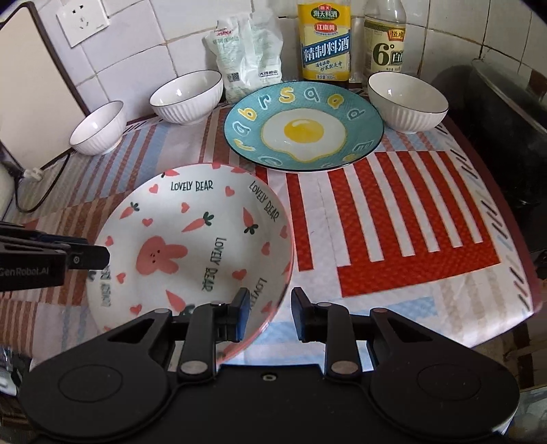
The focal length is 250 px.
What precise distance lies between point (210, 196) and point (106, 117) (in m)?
0.328

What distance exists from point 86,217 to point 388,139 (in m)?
0.419

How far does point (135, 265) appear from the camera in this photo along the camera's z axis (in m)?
0.222

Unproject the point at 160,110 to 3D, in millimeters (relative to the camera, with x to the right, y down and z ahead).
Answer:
(-158, -186, 311)

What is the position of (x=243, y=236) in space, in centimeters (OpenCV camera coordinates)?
(-2.4, -0.3, 22.4)

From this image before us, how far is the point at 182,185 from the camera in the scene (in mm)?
245

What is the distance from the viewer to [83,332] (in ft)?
0.672

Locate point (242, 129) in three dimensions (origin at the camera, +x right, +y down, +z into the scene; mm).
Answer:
(-36, -140, 306)

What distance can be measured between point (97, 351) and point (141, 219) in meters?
0.205

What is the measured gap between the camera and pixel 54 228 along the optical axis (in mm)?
289

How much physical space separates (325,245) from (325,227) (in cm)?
1.8

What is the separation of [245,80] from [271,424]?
0.400 metres

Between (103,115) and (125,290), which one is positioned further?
(103,115)

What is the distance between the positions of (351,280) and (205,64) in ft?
1.298

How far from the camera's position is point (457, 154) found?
271mm

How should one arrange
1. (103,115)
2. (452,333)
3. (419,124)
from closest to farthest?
(452,333) < (419,124) < (103,115)

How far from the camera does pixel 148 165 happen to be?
31.8cm

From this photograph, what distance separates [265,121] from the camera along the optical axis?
323mm

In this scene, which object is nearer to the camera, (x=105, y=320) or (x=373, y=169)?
(x=105, y=320)

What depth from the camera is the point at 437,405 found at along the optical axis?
38mm

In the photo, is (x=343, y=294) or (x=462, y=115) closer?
(x=343, y=294)

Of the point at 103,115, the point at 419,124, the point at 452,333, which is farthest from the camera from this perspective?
the point at 103,115

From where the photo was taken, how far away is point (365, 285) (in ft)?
0.673
